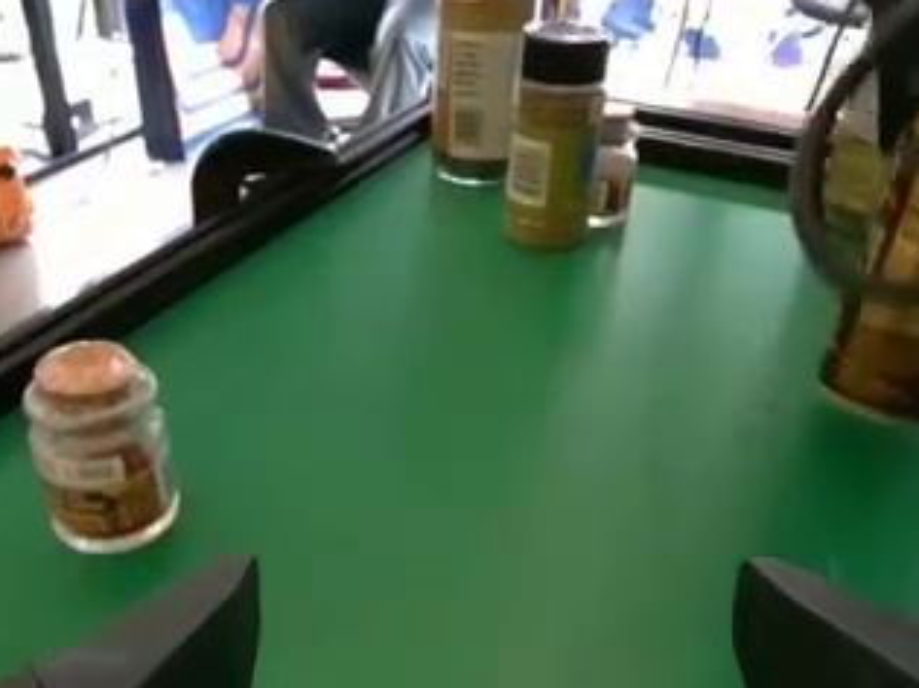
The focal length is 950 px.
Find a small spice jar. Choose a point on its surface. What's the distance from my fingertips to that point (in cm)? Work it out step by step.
Where the fingertips would meet: at (502, 600), depth ≈ 11.0 cm
Small spice jar: at (97, 447), depth ≈ 28.0 cm
Forward = object depth - fingertip depth = 28.0 - 11.0 = 17.0 cm
Right of the fingertips ≈ -10.4 cm
Down from the fingertips ≈ -1.5 cm
Distance = √(forward² + right² + down²) = √(17.0² + (-10.4)² + (-1.5)²) = 20.0 cm
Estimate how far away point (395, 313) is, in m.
0.433
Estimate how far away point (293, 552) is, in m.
0.306
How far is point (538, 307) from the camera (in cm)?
44.1
